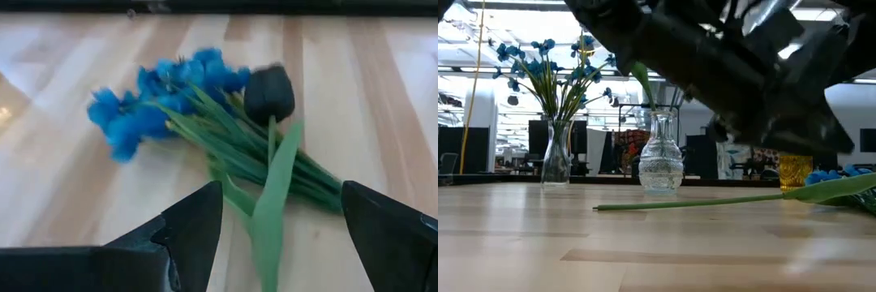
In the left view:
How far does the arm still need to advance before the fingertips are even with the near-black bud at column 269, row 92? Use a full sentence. Measured along the approach axis, the fingertips are short of the near-black bud at column 269, row 92 by 3.3 inches.
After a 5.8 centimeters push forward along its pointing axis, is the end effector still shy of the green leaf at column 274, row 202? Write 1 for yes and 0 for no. 0
